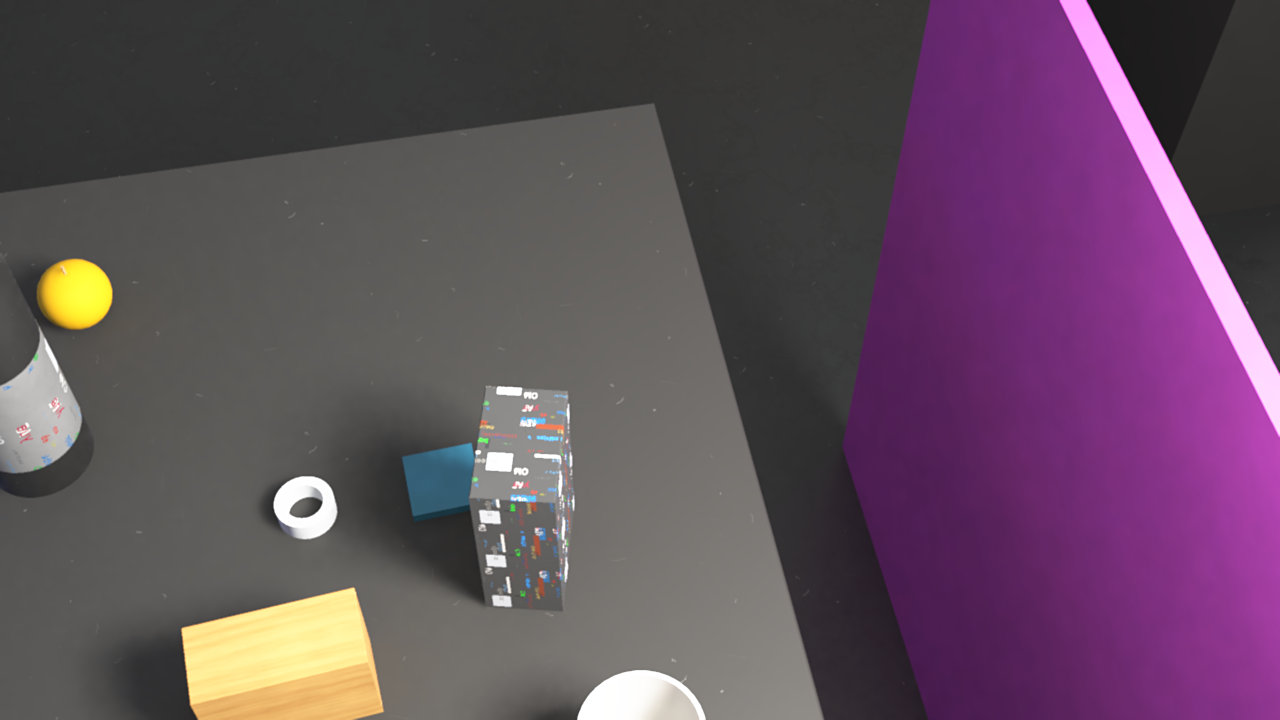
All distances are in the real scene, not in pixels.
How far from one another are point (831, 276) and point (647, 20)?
621 mm

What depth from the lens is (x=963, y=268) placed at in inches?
63.63

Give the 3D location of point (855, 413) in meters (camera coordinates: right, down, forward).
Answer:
(0.287, 0.071, 2.150)

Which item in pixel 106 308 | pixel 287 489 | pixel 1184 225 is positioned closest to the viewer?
pixel 1184 225

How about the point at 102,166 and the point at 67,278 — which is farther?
the point at 102,166

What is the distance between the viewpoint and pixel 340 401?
4.603 ft

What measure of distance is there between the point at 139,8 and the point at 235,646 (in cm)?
187.7

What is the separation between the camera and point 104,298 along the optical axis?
1423 millimetres

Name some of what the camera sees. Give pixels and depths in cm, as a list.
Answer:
- tile (439,481): 134.5 cm
- block (284,663): 116.2 cm

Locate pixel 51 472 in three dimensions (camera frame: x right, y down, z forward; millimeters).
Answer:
(-484, 93, 1327)

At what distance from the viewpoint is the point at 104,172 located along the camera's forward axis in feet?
8.354

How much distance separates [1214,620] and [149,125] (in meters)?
1.958

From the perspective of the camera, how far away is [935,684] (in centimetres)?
196.2

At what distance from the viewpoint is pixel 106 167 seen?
2.552m

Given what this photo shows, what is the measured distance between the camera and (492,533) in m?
1.190

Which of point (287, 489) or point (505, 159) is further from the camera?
point (505, 159)

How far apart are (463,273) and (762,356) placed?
3.039 ft

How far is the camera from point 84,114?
103.12 inches
